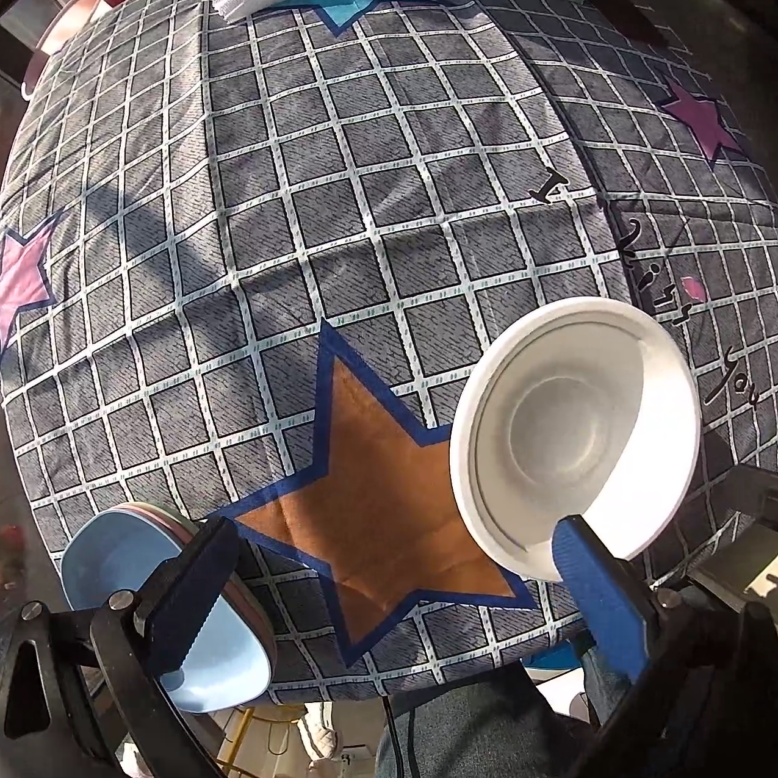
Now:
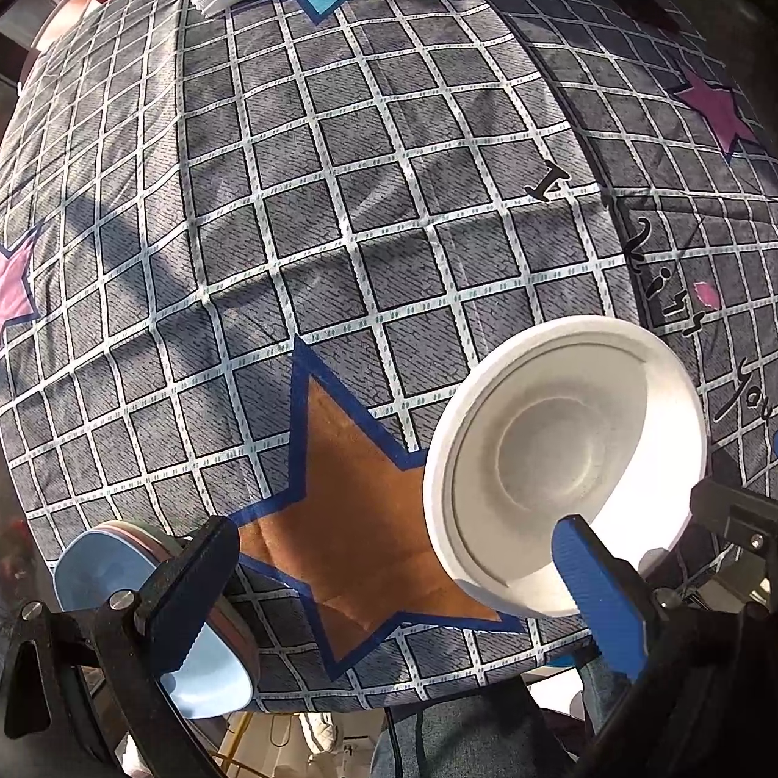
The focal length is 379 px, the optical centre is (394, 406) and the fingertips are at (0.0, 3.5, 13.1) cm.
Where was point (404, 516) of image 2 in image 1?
[422, 492]
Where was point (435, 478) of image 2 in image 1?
[461, 448]
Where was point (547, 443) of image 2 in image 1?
[554, 421]
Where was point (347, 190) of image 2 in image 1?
[369, 189]
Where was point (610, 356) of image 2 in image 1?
[611, 335]
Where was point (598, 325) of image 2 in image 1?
[601, 305]
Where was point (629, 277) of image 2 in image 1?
[623, 271]
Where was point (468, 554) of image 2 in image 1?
[492, 522]
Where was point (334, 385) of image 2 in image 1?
[359, 365]
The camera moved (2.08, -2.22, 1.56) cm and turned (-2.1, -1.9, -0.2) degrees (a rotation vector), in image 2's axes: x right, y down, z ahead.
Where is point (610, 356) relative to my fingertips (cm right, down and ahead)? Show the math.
In image 1: (611, 335)
Lens distortion: too large to triangulate
Estimated depth ≈ 17.8 cm
Right of the camera ≈ 11.5 cm
Down from the camera ≈ -2.7 cm
From the fingertips = (right, down, depth) - fingertips = (11.5, -2.7, 17.8) - (0.0, 3.5, 13.1) = (11.5, -6.2, 4.7) cm
Would closing now pinch that exact spot? no
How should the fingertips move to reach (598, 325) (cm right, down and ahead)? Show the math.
In image 1: (601, 305)
Lens distortion: too large to triangulate
Estimated depth ≈ 15.9 cm
Right of the camera ≈ 9.7 cm
Down from the camera ≈ -3.9 cm
From the fingertips = (right, down, depth) - fingertips = (9.7, -3.9, 15.9) - (0.0, 3.5, 13.1) = (9.7, -7.4, 2.8) cm
Would closing now pinch that exact spot? no
